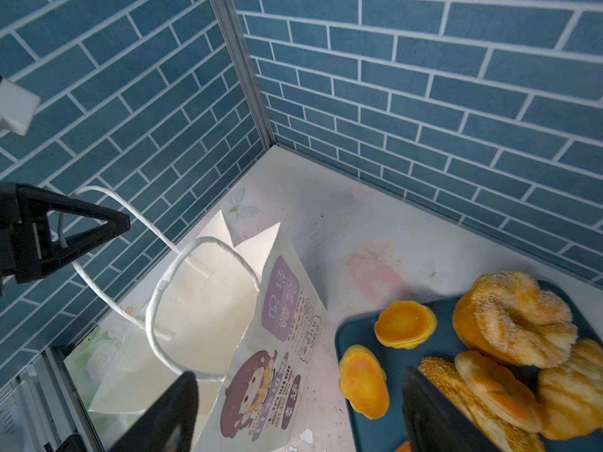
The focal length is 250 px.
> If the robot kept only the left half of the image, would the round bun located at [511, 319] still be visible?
no
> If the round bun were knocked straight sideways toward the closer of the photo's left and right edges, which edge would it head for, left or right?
right
